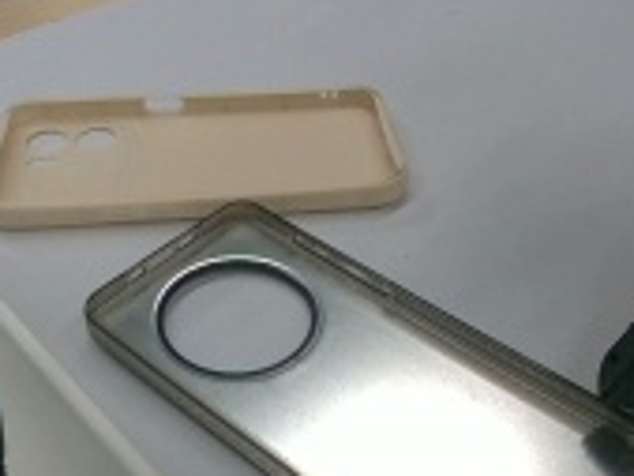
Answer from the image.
Operator: If you measured from the camera, would the surface at 482,88 or the surface at 136,354 be closer? Reply in plain English.
Robot: Between the surface at 482,88 and the surface at 136,354, the one that comes first in depth is the surface at 136,354.
Operator: Depth check: which is nearer the camera, the surface at 504,170 or the surface at 88,282? Reply in plain English.
Robot: Of the surface at 504,170 and the surface at 88,282, the one in front from the camera's view is the surface at 88,282.
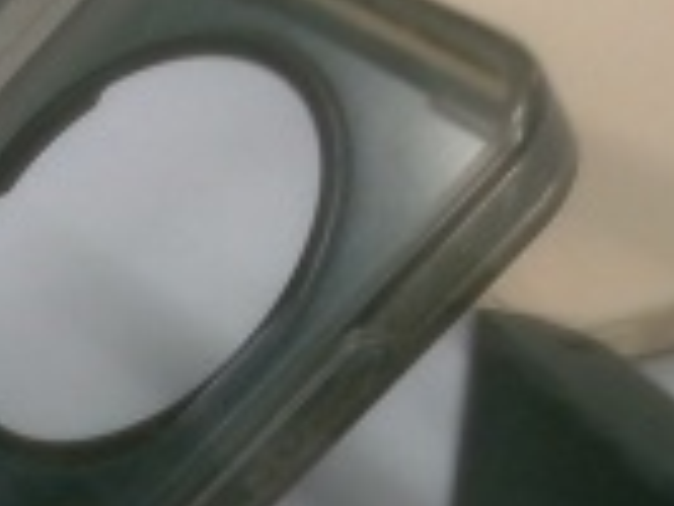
Operator: If you measured from the camera, would the surface at 661,270 or the surface at 357,301 be closer? Reply in plain English.
Robot: Between the surface at 661,270 and the surface at 357,301, the one that comes first in depth is the surface at 357,301.
Operator: Depth check: which is nearer the camera, the surface at 347,225 or the surface at 230,250? Reply in plain English.
Robot: Of the surface at 347,225 and the surface at 230,250, the one in front from the camera's view is the surface at 347,225.
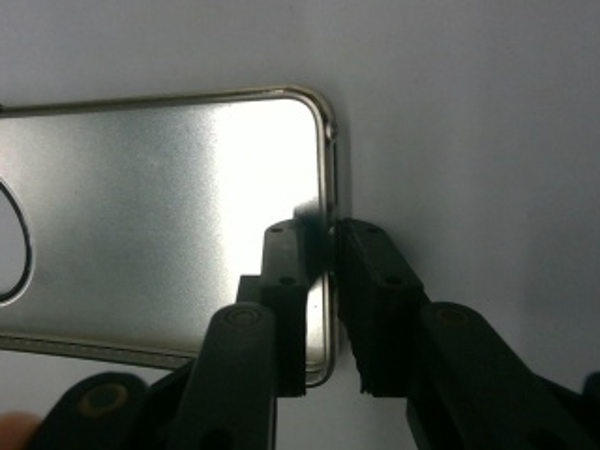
Operator: If you measured from the camera, would the surface at 34,130 or the surface at 458,77 be closer? Reply in plain English.
Robot: Between the surface at 34,130 and the surface at 458,77, the one that comes first in depth is the surface at 458,77.
Operator: Depth check: which is nearer the camera, the surface at 92,317 or the surface at 254,130? Reply in plain English.
Robot: Of the surface at 92,317 and the surface at 254,130, the one in front from the camera's view is the surface at 254,130.
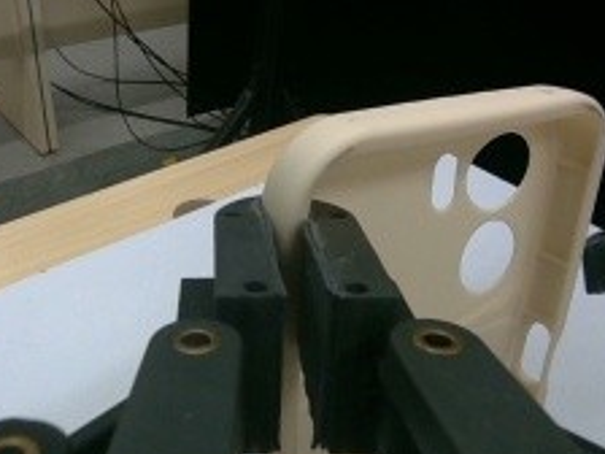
Operator: If you measured from the camera, would the surface at 544,114 or the surface at 344,104 be closer? Reply in plain English.
Robot: Between the surface at 544,114 and the surface at 344,104, the one that comes first in depth is the surface at 544,114.
Operator: Depth check: which is nearer the camera, the surface at 33,390 or the surface at 398,58? Reply in plain English.
Robot: Of the surface at 33,390 and the surface at 398,58, the one in front from the camera's view is the surface at 33,390.
